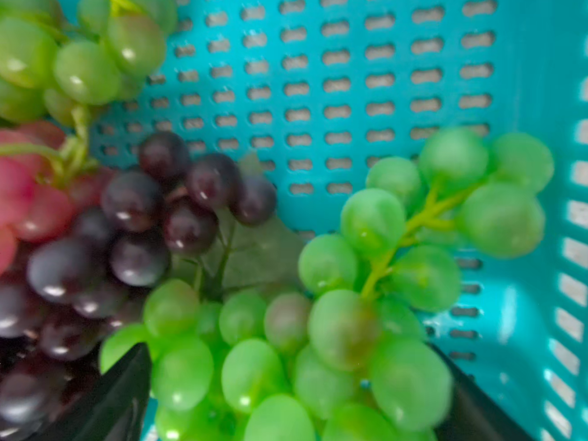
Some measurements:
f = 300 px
horizontal and vertical TCP correction for the green leaf at (253,255)	left: 0.7 inches / up: 0.4 inches
the teal basket at (365,31) horizontal side vs hand	right
the green leaf at (253,255) offset from the fingertips along pointing direction	1.4 inches
end effector approach offset of the teal basket at (365,31)	2.4 inches
Cam-frame TCP up/down to face the teal basket at (365,31)	up
